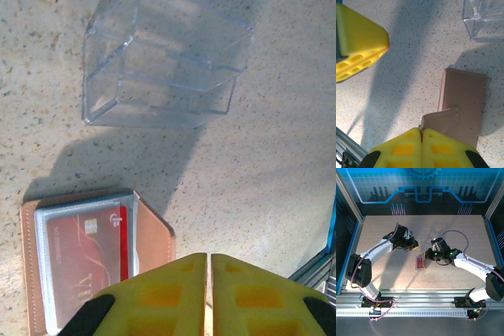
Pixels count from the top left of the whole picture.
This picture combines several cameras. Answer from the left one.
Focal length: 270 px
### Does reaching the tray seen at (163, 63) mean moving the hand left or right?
left

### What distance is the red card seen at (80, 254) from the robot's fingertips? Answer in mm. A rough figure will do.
142 millimetres

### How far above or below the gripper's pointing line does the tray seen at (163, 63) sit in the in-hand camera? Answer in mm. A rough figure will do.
up by 47 millimetres

